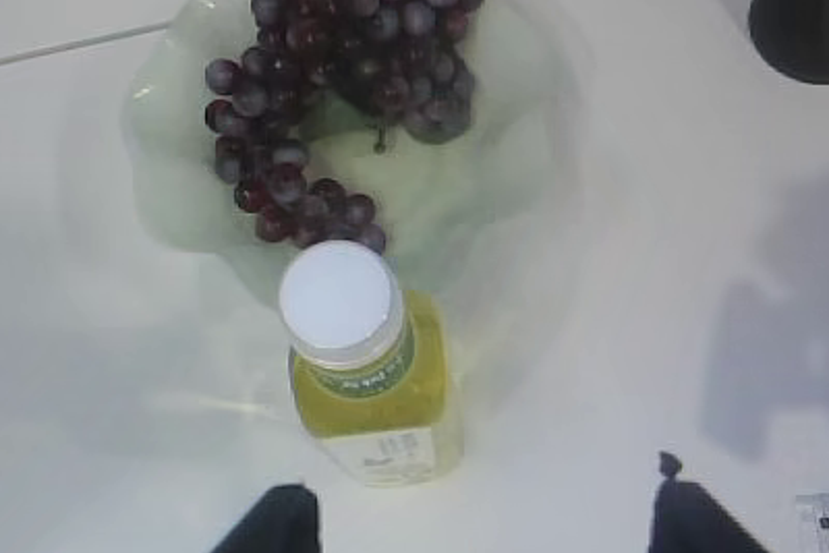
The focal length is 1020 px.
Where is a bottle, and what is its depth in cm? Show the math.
Position in the image: (369, 380)
Opposite edges: (291, 374), (443, 351)
Size in the image = √((443 − 291)² + (374 − 351)²) = 154 px
Physical size ≈ 5.9 cm
Depth = focal length × physical size ÷ size in the image = 1020 × 5.9 ÷ 154 = 39.1 cm
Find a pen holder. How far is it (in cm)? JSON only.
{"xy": [825, 13], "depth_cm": 53.0}
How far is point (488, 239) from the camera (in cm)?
56.2
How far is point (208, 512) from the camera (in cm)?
51.9
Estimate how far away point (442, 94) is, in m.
0.554
